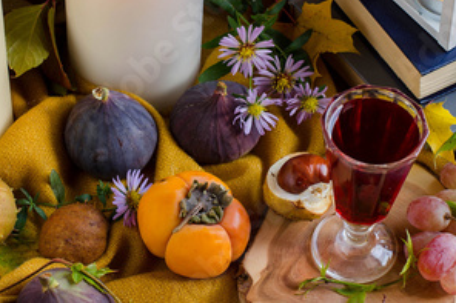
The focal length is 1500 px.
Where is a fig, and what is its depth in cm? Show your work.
Location: (110, 134)
Endpoints: (65, 125), (156, 143)
Span in the image = sqrt((156 - 65)**2 + (143 - 125)**2) = 93 px
True span ~ 4.8 cm
Depth = focal length * true span / span in the image = 1500 * 4.8 / 93 = 77.4 cm
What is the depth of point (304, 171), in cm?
75.7
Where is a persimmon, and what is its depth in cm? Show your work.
Location: (193, 223)
Endpoints: (147, 191), (239, 256)
Span in the image = sqrt((239 - 147)**2 + (256 - 191)**2) = 113 px
True span ~ 5.5 cm
Depth = focal length * true span / span in the image = 1500 * 5.5 / 113 = 73.0 cm
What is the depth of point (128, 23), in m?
0.769
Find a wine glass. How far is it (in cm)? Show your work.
Location: (365, 179)
Endpoints: (347, 280), (382, 88)
Span in the image = sqrt((382 - 347)**2 + (280 - 88)**2) = 195 px
True span ~ 9.5 cm
Depth = focal length * true span / span in the image = 1500 * 9.5 / 195 = 73.1 cm
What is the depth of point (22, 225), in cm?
75.7
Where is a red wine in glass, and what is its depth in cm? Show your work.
Location: (373, 149)
Endpoints: (358, 223), (381, 100)
Span in the image = sqrt((381 - 358)**2 + (223 - 100)**2) = 125 px
True span ~ 6.1 cm
Depth = focal length * true span / span in the image = 1500 * 6.1 / 125 = 73.2 cm
